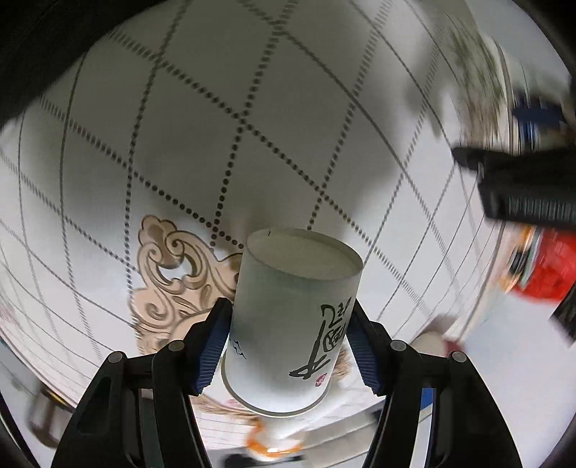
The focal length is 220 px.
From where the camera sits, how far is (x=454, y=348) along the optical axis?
0.262 meters

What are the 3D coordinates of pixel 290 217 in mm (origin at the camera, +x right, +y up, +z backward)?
(3, 16, -131)

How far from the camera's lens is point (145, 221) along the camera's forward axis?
0.356 feet

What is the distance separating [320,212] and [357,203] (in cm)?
2.6

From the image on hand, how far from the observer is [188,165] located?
0.328ft

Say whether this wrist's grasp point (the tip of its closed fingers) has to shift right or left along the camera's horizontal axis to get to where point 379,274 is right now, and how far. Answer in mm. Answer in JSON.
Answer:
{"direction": "right", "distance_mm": 80}

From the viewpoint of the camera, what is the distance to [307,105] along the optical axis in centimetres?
9.8

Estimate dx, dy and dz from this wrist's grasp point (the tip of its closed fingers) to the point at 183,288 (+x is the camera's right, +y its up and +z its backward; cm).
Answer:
(-7.1, 0.7, -0.9)

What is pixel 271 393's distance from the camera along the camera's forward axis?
0.091m

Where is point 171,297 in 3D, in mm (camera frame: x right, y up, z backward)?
(-81, -37, -140)

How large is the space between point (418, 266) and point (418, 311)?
3.82 inches

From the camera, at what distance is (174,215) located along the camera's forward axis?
0.112 meters

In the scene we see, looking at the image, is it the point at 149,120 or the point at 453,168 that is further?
the point at 453,168

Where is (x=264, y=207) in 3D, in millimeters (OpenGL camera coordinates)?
(-12, 21, -124)

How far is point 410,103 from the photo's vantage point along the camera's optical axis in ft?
0.348

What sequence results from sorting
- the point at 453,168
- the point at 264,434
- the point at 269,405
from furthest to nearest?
the point at 264,434 → the point at 453,168 → the point at 269,405

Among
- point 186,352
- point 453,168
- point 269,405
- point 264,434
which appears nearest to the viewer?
point 186,352

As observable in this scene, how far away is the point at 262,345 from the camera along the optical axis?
88 millimetres

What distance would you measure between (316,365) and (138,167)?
13.1 centimetres

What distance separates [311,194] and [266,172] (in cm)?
3.0

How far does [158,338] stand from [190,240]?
0.357 ft

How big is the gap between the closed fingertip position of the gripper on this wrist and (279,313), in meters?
0.047

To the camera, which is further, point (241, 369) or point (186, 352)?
point (241, 369)

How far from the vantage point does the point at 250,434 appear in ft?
0.886

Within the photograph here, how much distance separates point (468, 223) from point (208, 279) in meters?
0.265

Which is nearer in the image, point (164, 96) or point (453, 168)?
point (164, 96)

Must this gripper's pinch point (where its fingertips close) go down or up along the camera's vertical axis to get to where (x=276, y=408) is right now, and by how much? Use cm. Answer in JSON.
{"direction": "down", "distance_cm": 4.9}
